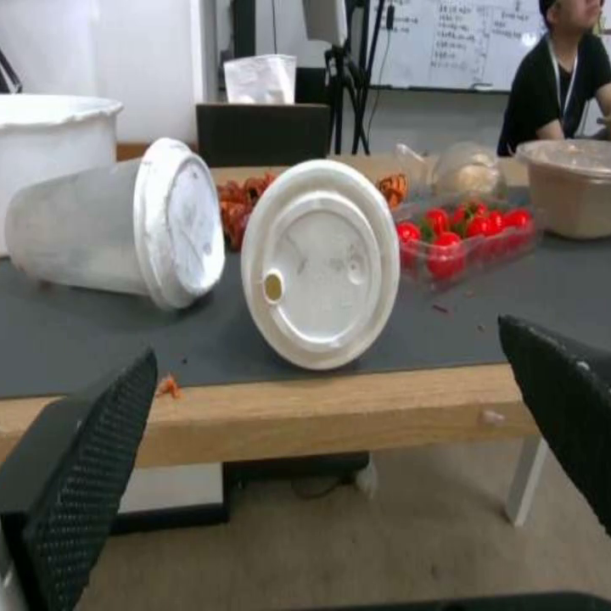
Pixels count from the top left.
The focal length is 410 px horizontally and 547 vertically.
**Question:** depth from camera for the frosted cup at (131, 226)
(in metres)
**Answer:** Approximately 0.253 m.

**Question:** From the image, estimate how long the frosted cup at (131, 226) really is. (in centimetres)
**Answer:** around 15.3 cm

